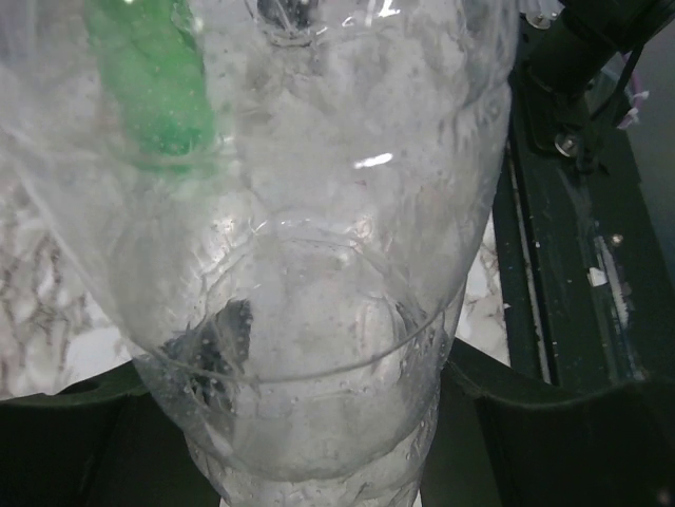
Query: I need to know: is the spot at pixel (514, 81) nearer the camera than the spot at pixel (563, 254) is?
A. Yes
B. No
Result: B
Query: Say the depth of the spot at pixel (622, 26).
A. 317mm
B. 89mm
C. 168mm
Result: A
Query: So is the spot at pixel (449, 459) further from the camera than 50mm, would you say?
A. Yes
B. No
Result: A
